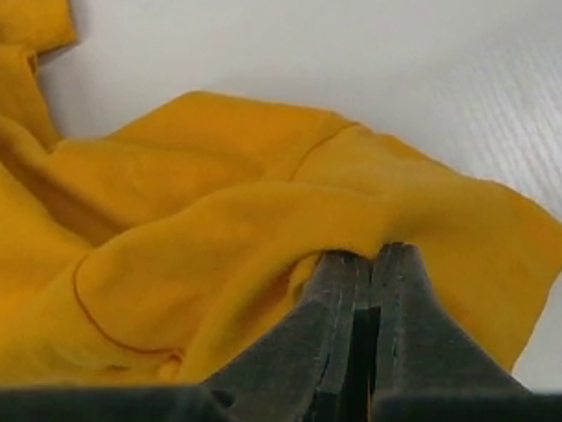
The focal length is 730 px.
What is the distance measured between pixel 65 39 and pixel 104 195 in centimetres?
11.4

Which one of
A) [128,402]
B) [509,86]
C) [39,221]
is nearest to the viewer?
[128,402]

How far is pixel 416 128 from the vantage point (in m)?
0.317

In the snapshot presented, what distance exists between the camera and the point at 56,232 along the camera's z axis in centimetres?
27.1

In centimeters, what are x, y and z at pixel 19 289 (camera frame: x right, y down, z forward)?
(-8.7, 2.6, 26.6)

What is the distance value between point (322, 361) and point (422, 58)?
0.255 meters

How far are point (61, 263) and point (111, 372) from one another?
0.166 feet

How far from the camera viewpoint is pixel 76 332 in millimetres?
220

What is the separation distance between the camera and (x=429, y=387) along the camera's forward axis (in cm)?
7.7

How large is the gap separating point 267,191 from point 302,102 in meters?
0.155

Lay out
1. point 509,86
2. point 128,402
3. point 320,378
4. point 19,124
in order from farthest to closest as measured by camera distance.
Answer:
point 19,124
point 509,86
point 320,378
point 128,402

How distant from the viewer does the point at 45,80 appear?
371mm

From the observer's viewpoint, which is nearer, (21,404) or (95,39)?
(21,404)

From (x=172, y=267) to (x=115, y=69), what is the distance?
18.3 cm

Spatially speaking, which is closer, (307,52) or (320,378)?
(320,378)

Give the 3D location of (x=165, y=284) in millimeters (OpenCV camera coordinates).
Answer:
(-31, 20, 208)

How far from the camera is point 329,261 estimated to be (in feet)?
0.435

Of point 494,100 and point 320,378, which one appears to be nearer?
point 320,378

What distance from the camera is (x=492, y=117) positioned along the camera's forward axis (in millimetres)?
308

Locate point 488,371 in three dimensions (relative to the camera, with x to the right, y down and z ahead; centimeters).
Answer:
(2.4, 1.8, 8.1)

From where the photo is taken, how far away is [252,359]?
0.090m

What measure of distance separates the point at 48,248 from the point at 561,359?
0.659 ft

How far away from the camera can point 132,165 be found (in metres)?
0.288
